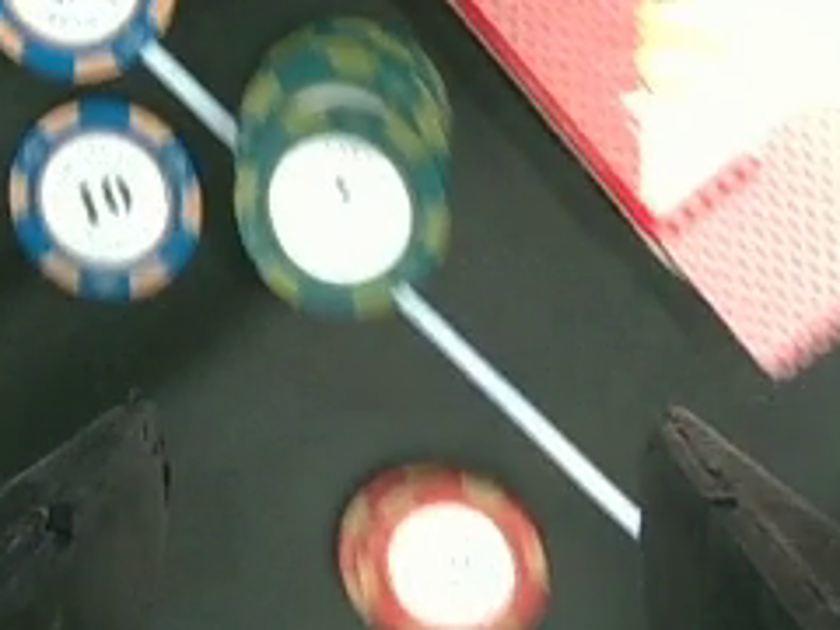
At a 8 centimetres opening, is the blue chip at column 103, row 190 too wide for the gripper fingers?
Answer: No
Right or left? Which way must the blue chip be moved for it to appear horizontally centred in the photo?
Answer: Right
